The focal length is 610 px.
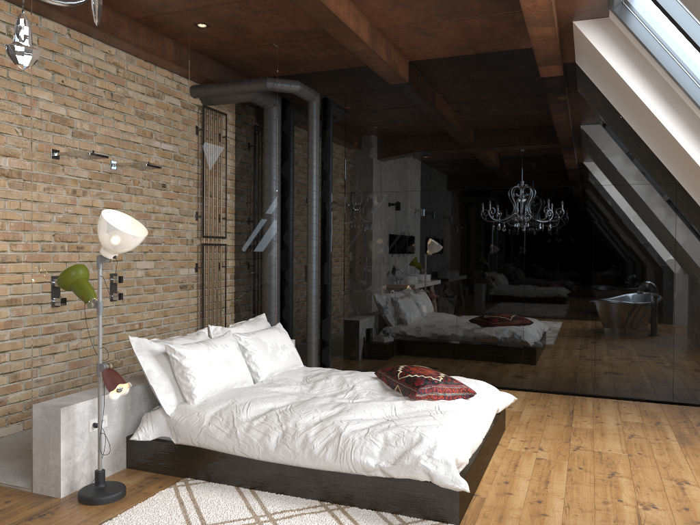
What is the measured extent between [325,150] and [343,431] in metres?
4.06

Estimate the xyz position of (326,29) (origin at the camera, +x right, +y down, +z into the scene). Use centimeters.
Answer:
(-19, -187, 486)

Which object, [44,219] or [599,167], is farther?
[599,167]

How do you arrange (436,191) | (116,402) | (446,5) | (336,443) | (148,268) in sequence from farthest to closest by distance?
(436,191) > (446,5) > (148,268) > (116,402) > (336,443)

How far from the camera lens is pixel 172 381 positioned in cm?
381

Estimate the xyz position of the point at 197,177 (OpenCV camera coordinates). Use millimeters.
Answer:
(-1195, -669, 4764)

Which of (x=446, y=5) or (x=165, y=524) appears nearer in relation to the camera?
(x=165, y=524)

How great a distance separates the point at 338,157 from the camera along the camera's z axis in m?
6.69

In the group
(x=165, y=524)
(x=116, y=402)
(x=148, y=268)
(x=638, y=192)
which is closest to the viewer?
(x=165, y=524)

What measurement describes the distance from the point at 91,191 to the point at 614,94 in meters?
4.32

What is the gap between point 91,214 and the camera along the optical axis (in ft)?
12.3

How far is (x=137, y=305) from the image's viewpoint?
13.6 feet

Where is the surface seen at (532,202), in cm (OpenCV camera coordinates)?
(179, -59, 594)

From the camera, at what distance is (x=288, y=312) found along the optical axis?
6.95 m

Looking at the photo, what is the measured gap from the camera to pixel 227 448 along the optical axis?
3468mm

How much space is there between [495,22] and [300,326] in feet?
12.2

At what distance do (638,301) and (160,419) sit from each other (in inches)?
170

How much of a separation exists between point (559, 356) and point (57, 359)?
4417 millimetres

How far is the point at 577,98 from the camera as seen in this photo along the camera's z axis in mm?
5776

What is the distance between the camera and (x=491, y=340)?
20.0 ft

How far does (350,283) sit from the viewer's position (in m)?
6.66

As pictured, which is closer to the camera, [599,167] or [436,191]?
[599,167]

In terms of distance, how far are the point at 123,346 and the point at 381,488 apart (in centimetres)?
198
